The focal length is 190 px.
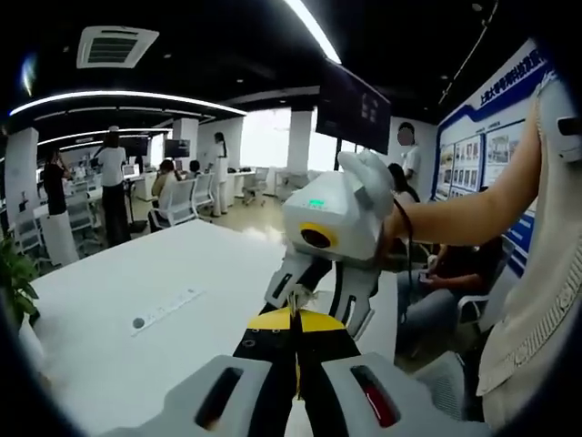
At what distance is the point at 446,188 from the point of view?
267.4 centimetres

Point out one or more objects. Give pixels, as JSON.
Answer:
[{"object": "poster wall", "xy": [482, 155]}]

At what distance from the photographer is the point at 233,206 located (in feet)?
14.604

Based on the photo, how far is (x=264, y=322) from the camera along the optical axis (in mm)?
83

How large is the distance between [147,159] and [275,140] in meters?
4.729

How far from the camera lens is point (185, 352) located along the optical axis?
0.304 metres

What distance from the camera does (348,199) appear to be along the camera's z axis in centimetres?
11.7

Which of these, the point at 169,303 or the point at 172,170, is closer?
the point at 169,303

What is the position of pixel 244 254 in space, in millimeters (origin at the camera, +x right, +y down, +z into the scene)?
(-215, 152, 793)

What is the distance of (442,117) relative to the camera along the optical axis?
2871mm

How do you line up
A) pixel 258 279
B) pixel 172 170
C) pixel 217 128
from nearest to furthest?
pixel 258 279, pixel 172 170, pixel 217 128

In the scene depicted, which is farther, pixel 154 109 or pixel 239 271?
pixel 154 109

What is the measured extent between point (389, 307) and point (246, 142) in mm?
5773

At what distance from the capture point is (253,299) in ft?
1.739

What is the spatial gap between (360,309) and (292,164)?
16.769 ft

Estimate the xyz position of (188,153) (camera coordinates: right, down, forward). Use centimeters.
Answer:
(-210.6, -129.5, 325.7)

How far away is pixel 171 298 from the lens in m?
0.465

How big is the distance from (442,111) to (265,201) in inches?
190.62
